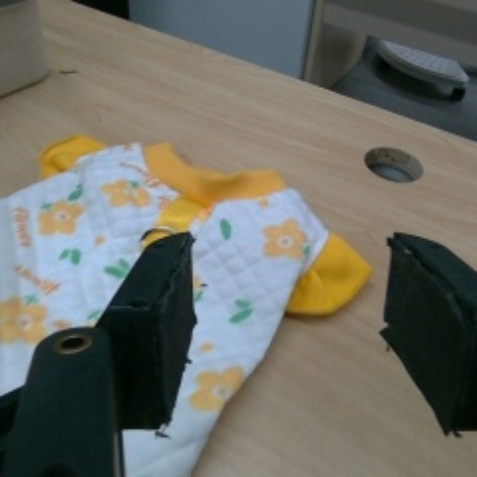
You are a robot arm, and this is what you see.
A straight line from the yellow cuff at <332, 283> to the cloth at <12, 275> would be 18 cm long.
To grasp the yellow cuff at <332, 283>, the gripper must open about 3 cm.
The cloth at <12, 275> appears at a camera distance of 23 cm.
